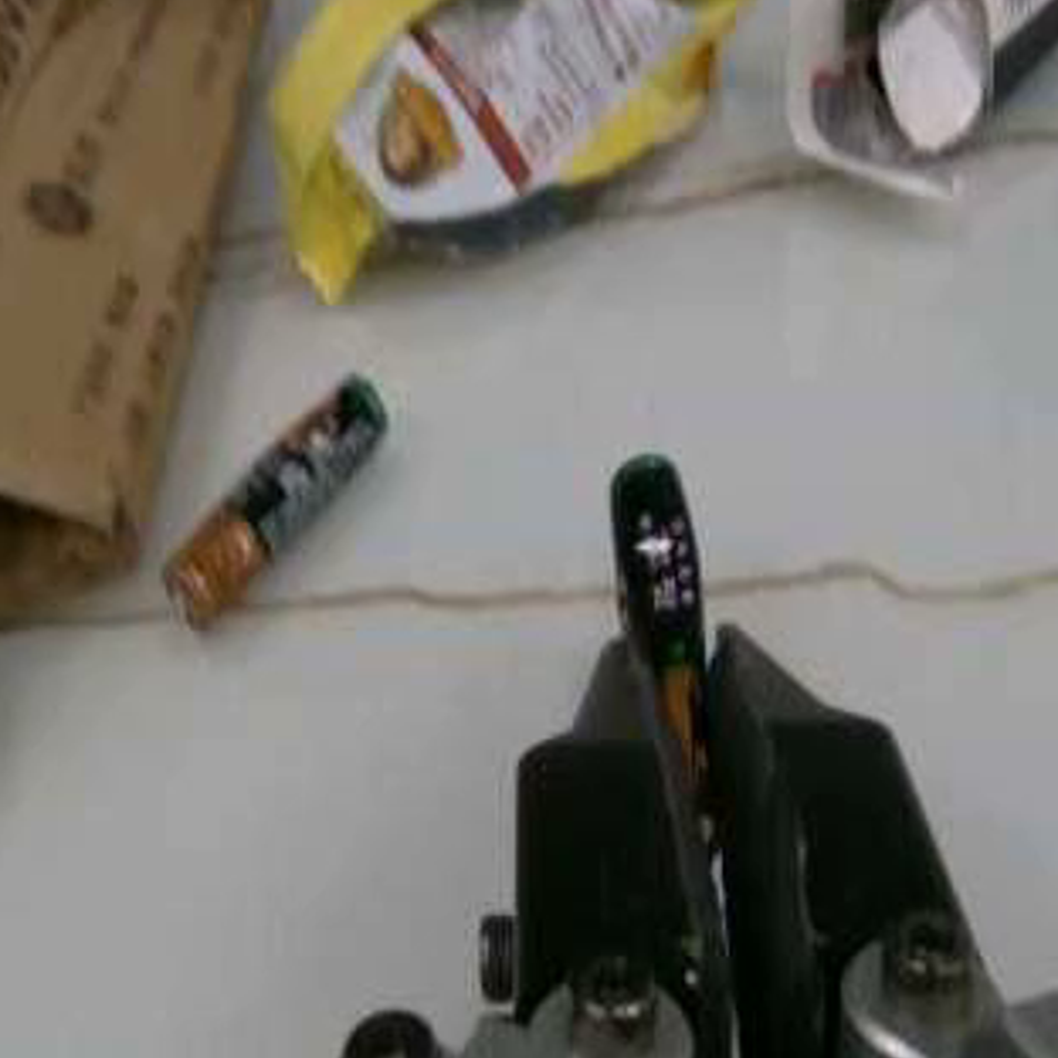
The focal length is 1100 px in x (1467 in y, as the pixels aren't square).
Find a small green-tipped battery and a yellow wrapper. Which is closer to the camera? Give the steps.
Small green-tipped battery: pixel (659, 588), depth ≈ 13.8 cm
Yellow wrapper: pixel (490, 55), depth ≈ 20.8 cm
Compare the depths: 13.8 < 20.8
Closer to the camera: small green-tipped battery
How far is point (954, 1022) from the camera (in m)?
0.08
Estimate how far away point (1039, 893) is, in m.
0.12
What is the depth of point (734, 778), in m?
0.12
